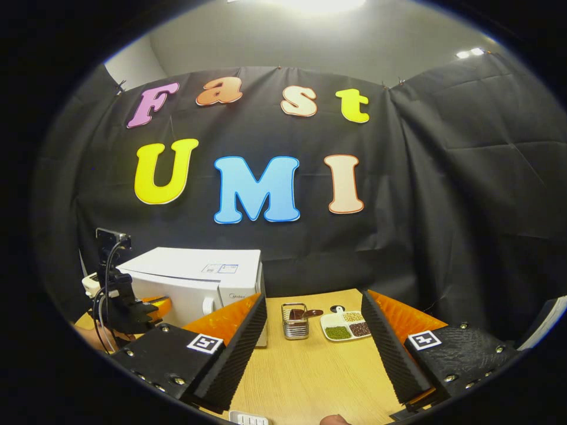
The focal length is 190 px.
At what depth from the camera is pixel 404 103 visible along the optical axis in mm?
740

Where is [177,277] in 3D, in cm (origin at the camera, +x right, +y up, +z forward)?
(-25.4, -16.7, 36.7)

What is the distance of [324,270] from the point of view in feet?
2.51

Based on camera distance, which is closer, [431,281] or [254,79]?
[431,281]

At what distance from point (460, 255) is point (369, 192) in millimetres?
536

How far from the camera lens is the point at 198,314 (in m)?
0.34

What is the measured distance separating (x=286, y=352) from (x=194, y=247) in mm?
556

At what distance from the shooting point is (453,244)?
0.52 metres

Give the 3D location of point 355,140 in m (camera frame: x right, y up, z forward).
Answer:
(0.342, 0.412, 0.820)

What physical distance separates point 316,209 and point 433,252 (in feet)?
1.89

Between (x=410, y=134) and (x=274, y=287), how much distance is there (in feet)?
3.54

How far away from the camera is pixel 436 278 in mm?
573

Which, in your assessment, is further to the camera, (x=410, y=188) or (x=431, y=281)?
(x=410, y=188)

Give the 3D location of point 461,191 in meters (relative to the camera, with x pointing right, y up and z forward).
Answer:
(0.696, 0.103, 0.493)

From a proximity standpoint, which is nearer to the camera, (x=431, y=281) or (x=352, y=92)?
(x=431, y=281)

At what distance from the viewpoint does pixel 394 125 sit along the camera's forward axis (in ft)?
2.66

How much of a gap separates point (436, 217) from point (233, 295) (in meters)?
0.83

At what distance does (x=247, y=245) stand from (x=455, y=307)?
37.72 inches

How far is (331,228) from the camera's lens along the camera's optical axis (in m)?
0.78

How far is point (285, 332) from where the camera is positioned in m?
0.42

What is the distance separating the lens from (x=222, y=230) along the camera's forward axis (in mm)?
724
